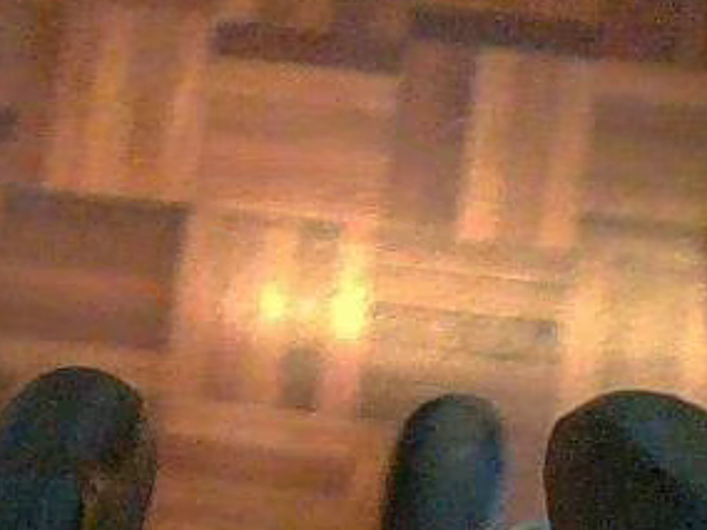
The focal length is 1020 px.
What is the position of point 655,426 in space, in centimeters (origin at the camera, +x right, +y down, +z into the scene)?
(2.7, 1.5, 9.0)

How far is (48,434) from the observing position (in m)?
0.084

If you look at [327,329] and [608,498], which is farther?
[327,329]

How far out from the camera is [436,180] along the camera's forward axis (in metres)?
0.658

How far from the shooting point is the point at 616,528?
3.56 inches

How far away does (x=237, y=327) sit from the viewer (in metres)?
0.643

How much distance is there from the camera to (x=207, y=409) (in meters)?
0.636

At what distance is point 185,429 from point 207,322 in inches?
2.79

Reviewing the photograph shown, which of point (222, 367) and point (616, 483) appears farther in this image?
point (222, 367)

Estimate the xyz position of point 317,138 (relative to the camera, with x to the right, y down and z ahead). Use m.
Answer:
(-0.023, -0.081, 0.660)

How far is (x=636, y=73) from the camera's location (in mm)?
666

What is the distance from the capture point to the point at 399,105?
2.177 feet

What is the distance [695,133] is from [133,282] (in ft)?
1.226

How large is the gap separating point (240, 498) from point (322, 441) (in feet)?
0.212

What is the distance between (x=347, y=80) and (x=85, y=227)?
7.68 inches

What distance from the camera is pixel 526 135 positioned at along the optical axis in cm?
66.2

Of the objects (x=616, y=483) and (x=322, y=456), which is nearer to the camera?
(x=616, y=483)

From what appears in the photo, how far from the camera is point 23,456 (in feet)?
0.259

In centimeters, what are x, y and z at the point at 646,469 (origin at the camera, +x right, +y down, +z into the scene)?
(2.5, 1.8, 8.5)

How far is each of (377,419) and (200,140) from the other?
0.705ft

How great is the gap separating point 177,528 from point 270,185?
0.231 meters
